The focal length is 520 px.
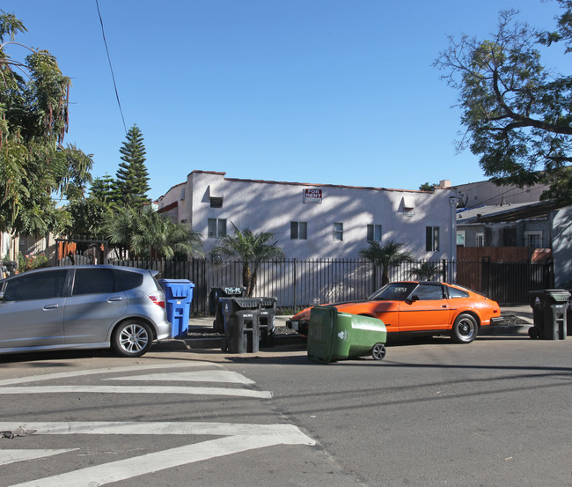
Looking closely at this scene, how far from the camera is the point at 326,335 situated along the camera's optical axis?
9.38m

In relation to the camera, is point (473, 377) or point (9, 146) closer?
point (473, 377)

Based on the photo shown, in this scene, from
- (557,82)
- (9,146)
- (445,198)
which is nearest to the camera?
(9,146)

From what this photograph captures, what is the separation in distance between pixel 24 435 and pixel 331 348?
5.37 meters

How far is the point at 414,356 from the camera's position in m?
10.5

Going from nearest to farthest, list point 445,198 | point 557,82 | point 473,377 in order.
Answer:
1. point 473,377
2. point 557,82
3. point 445,198

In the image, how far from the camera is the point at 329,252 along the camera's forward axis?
21078mm

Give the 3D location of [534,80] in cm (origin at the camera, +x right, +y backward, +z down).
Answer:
(925, -1947, -606)

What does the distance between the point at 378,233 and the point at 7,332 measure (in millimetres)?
15653

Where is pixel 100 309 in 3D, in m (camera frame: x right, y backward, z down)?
(-3.37, -9.51, 1.20)

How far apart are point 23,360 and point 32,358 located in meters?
0.20

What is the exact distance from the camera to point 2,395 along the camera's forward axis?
267 inches

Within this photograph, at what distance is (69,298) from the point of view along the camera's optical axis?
940 centimetres

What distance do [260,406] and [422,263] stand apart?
1439 cm

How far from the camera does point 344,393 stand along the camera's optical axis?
7.09 m

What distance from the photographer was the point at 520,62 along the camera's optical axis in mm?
19422

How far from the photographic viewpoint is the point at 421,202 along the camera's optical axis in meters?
22.5

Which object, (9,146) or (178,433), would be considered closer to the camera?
(178,433)

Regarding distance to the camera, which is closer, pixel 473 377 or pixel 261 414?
pixel 261 414

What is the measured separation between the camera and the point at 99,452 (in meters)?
4.70

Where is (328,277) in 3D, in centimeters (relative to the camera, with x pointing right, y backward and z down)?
(167, -2048, 134)

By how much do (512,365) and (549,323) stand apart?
179 inches

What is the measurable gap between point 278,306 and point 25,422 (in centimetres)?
1423
